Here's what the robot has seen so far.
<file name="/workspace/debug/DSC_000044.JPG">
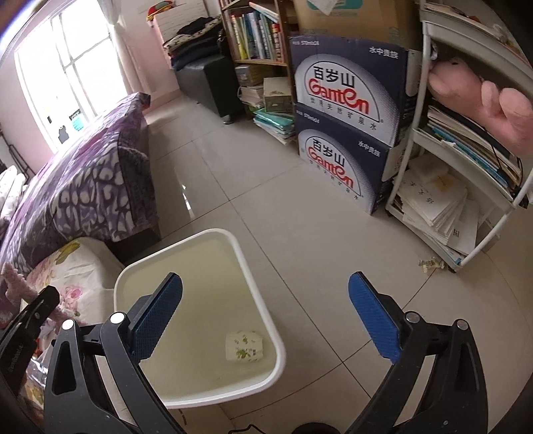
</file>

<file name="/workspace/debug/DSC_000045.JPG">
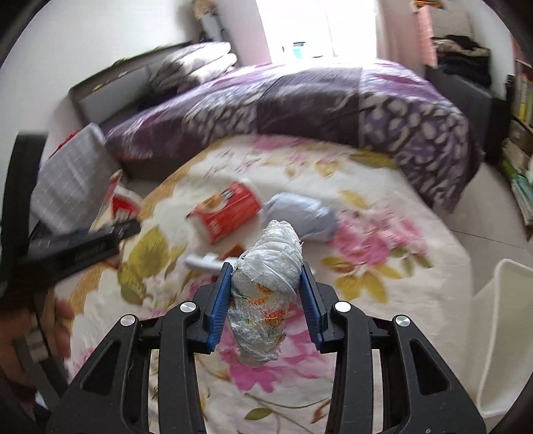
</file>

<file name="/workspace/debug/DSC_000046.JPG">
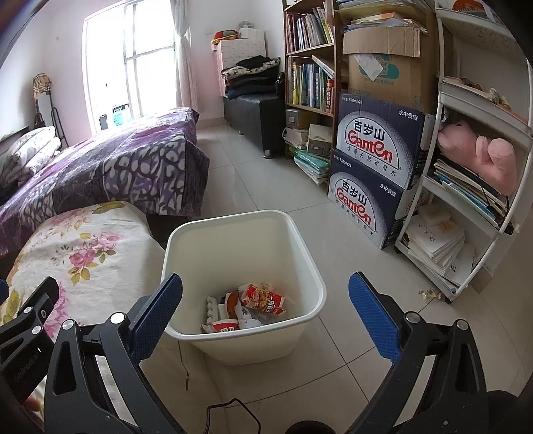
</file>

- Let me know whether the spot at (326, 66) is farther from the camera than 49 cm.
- Yes
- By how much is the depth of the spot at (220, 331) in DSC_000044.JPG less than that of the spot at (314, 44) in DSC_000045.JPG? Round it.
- 261 cm
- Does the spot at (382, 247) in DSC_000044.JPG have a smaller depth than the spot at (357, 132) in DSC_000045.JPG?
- No
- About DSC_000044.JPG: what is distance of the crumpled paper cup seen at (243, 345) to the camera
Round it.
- Roughly 37 cm
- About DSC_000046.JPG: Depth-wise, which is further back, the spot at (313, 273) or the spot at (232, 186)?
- The spot at (232, 186)
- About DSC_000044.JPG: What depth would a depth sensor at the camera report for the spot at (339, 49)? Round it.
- Roughly 33 cm
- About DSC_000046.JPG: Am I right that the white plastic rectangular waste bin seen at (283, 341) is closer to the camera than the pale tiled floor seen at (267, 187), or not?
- Yes
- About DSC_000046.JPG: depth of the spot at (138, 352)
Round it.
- Roughly 5 cm
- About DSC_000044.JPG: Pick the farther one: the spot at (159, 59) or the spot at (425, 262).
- The spot at (159, 59)
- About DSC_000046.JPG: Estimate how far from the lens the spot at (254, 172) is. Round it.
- Roughly 115 cm
